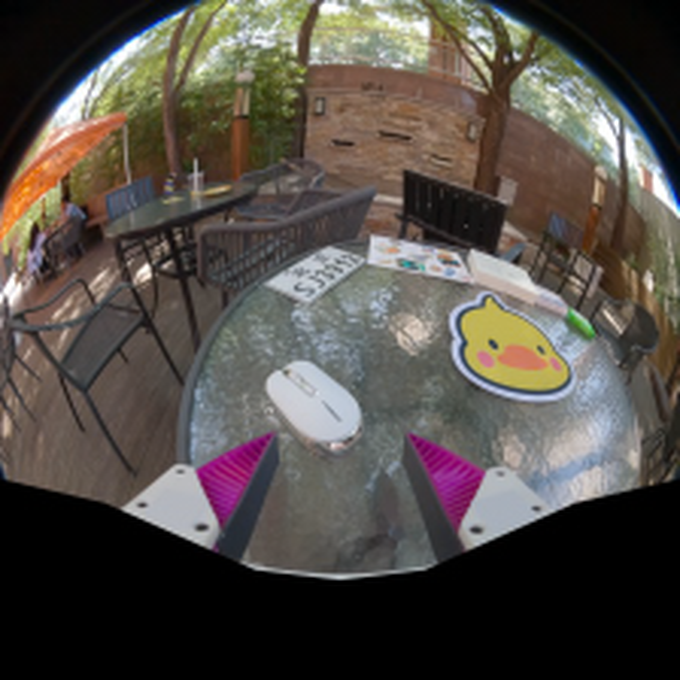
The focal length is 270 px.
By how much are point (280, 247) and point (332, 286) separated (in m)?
0.400

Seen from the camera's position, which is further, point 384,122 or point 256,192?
point 384,122

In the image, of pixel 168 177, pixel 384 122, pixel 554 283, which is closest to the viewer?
pixel 554 283

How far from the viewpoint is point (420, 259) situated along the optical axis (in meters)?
0.507

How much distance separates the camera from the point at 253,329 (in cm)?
31.9

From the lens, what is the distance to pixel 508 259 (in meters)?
0.928

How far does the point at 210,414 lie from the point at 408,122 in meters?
4.131

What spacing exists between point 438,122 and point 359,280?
12.935 ft

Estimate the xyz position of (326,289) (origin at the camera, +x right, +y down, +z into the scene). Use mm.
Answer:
(-21, -73, 390)

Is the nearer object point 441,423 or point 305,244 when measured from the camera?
point 441,423

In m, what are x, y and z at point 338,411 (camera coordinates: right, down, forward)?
(-0.002, 0.061, 0.221)

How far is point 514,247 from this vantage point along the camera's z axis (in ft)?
3.402

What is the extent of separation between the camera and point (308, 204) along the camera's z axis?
3.734ft

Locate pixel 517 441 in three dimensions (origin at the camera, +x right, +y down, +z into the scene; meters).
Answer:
(0.192, 0.111, 0.223)

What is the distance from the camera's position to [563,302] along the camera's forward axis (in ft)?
1.472

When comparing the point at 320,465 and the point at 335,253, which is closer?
the point at 320,465

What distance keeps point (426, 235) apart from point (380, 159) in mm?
3000

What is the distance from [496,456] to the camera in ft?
0.695

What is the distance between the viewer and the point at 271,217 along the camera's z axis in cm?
157.1

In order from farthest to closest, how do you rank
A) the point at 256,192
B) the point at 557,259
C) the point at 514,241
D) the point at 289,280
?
1. the point at 514,241
2. the point at 557,259
3. the point at 256,192
4. the point at 289,280

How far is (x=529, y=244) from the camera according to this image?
8.509ft

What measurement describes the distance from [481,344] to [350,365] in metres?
0.189

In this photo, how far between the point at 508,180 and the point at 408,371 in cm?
454.5
